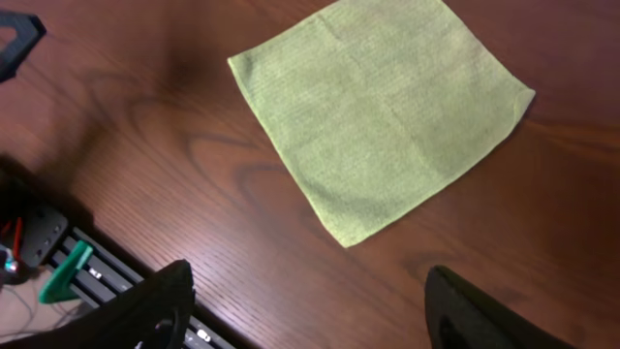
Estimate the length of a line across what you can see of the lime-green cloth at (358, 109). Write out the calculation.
Real size: about 30.1 cm
Endpoints: (282, 158), (474, 36)
Size in pixels = sqrt((474 - 282)^2 + (158 - 36)^2) = 227 px
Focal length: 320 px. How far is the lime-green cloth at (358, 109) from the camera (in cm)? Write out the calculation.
Distance = focal length * real size / size in pixels = 320 * 30.1 / 227 = 42.4 cm
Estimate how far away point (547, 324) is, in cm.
32.4
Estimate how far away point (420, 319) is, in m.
0.34
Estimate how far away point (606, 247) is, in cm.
33.5
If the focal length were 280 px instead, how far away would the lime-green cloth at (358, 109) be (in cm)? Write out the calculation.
Distance = focal length * real size / size in pixels = 280 * 30.1 / 227 = 37.1 cm
